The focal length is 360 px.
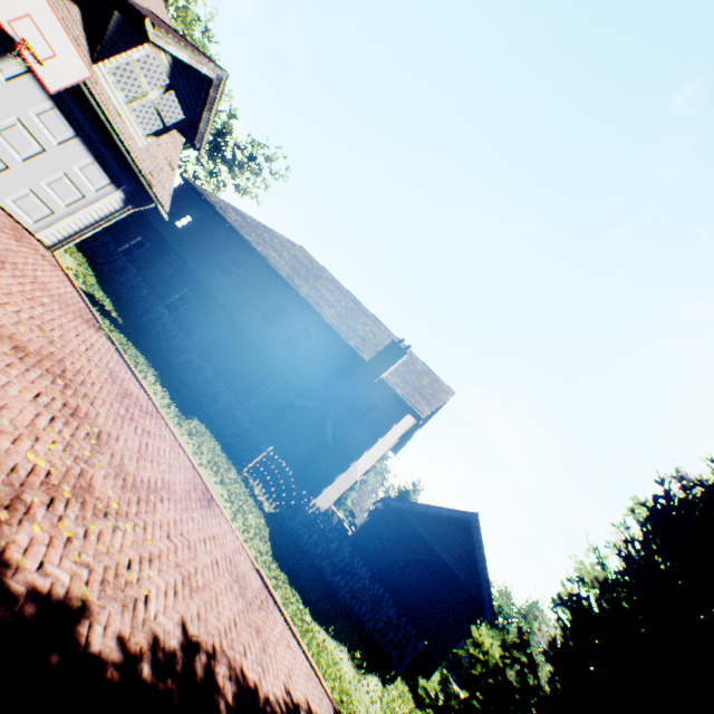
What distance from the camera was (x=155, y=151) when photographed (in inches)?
456

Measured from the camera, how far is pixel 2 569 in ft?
9.24

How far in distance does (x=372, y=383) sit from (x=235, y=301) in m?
8.78

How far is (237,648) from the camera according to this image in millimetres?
5223

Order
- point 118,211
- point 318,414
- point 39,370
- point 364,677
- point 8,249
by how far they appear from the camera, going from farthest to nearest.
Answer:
1. point 318,414
2. point 118,211
3. point 364,677
4. point 8,249
5. point 39,370

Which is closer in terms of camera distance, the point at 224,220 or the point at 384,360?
the point at 384,360

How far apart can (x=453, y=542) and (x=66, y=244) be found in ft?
57.2

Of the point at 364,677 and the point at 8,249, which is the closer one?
the point at 8,249

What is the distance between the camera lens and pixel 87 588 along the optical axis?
11.2ft

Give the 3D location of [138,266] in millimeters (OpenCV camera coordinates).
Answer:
(-12400, -5169, 20297)

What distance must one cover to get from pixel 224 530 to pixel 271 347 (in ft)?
37.5

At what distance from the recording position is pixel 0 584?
2.73 metres

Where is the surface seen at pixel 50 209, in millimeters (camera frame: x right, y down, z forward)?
(-8659, -4179, 10094)

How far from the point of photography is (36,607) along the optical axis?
286 cm

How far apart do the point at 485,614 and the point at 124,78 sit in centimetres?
2498

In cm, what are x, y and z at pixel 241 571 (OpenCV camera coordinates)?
(-232, 432, 718)

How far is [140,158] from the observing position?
10656mm

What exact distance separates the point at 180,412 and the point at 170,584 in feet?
22.8

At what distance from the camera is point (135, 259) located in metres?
20.5

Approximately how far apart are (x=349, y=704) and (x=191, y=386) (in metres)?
11.2

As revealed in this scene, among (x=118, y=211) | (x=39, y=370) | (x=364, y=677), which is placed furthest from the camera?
(x=118, y=211)

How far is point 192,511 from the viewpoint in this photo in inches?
272

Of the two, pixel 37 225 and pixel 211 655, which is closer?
pixel 211 655
